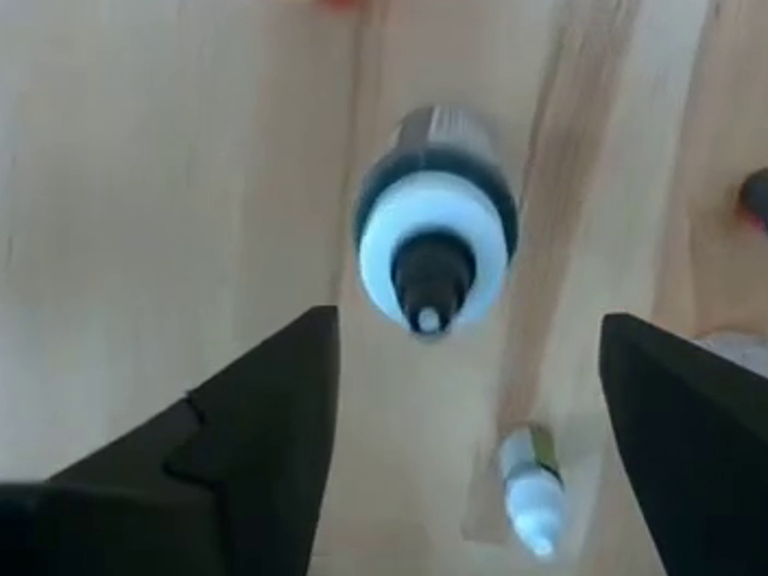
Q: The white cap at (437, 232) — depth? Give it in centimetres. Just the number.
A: 12.1
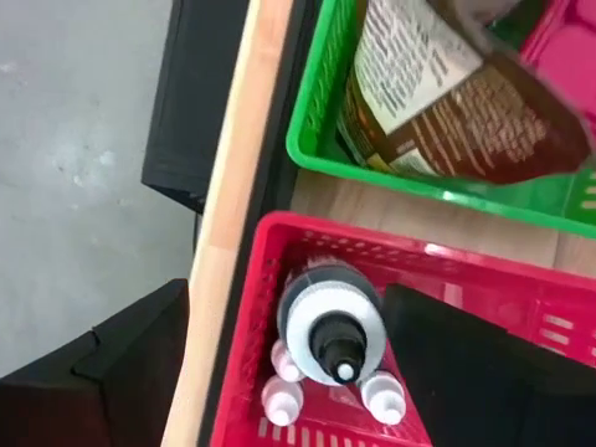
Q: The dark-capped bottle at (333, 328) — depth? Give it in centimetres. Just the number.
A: 10.7
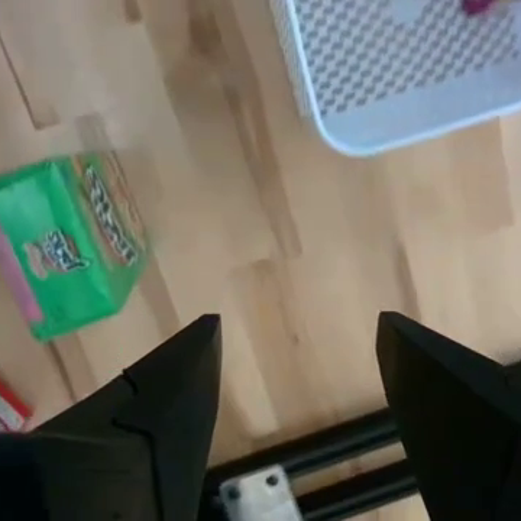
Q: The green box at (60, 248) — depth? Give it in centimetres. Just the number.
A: 19.8
